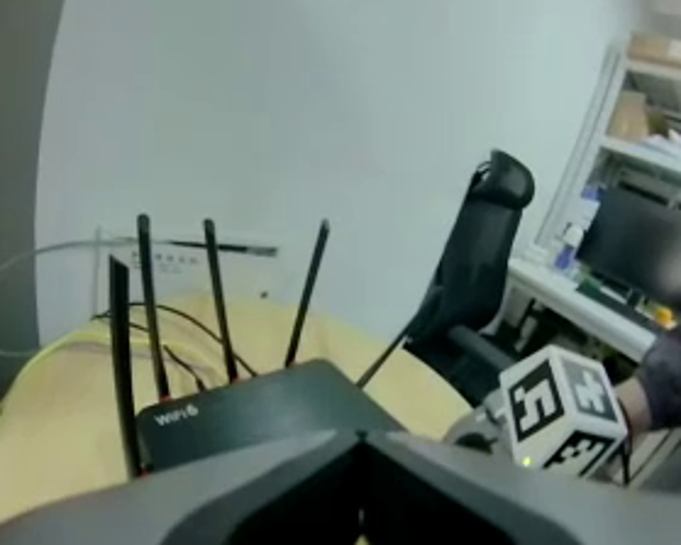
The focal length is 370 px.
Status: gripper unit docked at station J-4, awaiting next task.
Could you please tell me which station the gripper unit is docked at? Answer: The gripper unit is docked at station J-4.
What's the distance from my viewpoint to the router seen at (264, 414) (inches)? No need to be exact. Spell it out. Answer: fourteen inches
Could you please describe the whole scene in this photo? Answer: A dark Wi-Fi router with several black antennas sits on a round, pale yellow table against a light wall. To the right, a hand is near a white cube with black marker patterns, with a black office chair behind it. Further back are a white desk with a dark monitor and some shelves, and parts of a grey gripper show along the bottom edge.
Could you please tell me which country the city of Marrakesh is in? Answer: Marrakesh is in Morocco.
In terms of distance from the camera, does the surface at (589, 23) exceed the surface at (582, 191)? Yes or no? Answer: no
What is the Euclidean distance between the router seen at (264, 414) and the surface at (425, 23) (inches)? No need to be exact. Spell it out. Answer: twenty-eight inches
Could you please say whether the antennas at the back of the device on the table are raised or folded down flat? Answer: They are raised.
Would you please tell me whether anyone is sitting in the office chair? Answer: No, the office chair is empty.
